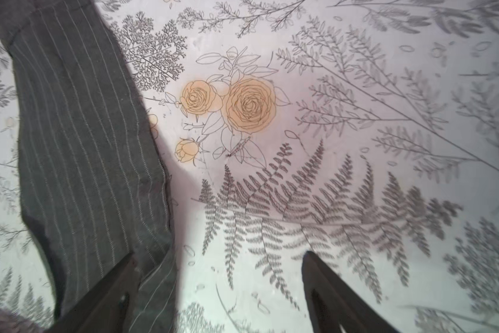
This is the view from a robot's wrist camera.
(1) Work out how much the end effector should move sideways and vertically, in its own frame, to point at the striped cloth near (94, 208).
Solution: In the tool frame, pointing the fingers straight at the striped cloth near (94, 208) calls for a shift of 9.8 cm left and 2.1 cm down.
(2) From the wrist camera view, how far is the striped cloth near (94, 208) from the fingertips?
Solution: The fingertips are 11.7 cm from the striped cloth near (94, 208).
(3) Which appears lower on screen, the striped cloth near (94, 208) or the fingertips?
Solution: In the 2D image, the fingertips appear lower than the striped cloth near (94, 208).
